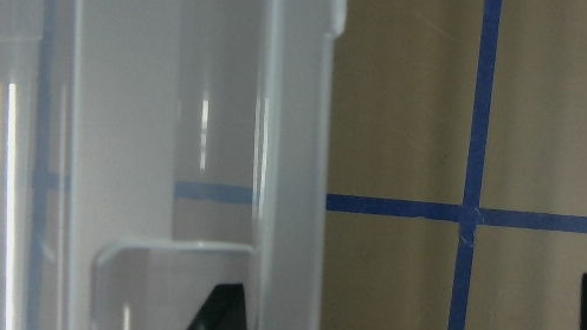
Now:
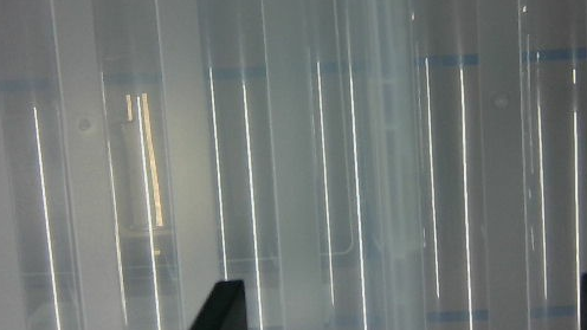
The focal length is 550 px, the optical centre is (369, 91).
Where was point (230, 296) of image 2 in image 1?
on the gripper
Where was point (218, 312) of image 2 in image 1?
on the gripper
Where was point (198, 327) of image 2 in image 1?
on the gripper
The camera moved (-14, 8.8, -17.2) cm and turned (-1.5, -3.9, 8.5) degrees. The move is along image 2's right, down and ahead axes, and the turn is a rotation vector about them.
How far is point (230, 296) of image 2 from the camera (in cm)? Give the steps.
Same point in image 1: it moves with the camera, so can't triangulate
Depth ≈ 13.5 cm
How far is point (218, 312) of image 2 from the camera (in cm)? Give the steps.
Same point in image 1: it moves with the camera, so can't triangulate
Depth ≈ 12.6 cm
